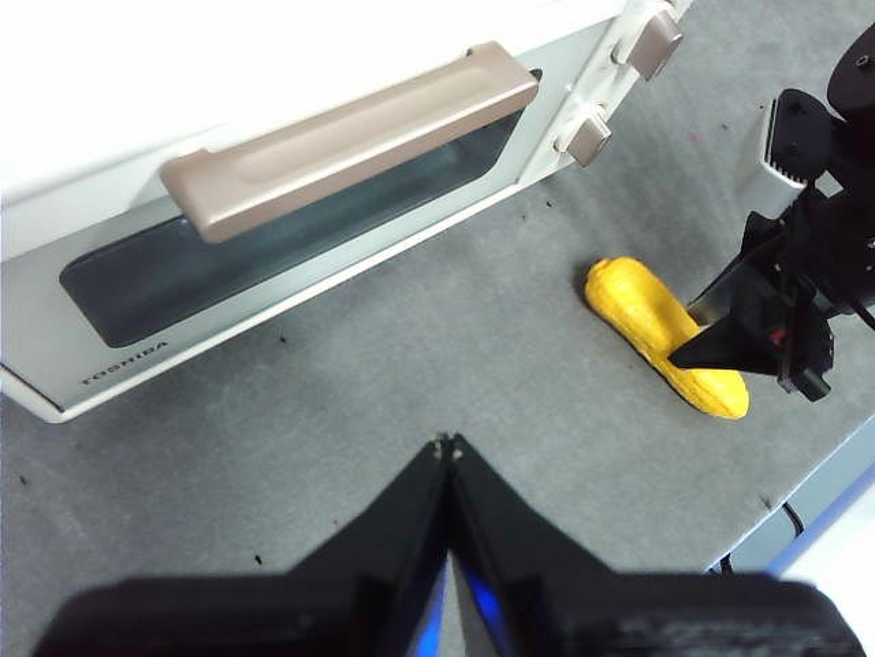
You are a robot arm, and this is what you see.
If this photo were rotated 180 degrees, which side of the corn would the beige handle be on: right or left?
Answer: Right.
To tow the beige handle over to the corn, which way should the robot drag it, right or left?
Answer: Right.
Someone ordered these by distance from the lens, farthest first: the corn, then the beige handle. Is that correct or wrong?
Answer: Correct.
